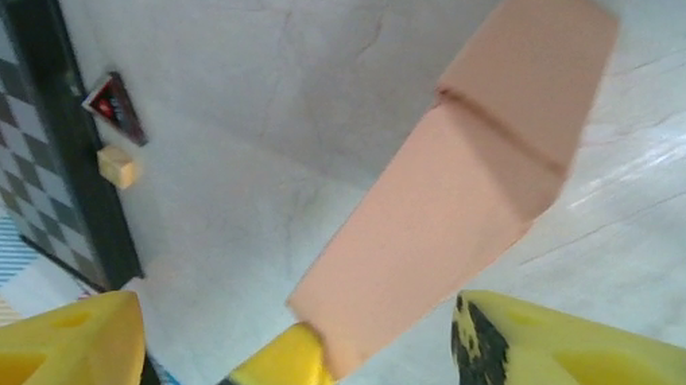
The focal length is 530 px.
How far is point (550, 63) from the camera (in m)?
0.165
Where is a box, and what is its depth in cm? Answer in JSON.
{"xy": [469, 185], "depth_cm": 14.2}
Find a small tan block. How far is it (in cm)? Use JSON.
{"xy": [117, 167], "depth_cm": 46.9}
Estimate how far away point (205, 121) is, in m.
0.383
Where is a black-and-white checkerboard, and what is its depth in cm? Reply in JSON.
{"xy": [10, 105], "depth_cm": 46.7}
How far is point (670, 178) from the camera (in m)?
0.219
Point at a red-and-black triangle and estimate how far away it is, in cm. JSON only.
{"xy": [113, 107], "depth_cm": 43.1}
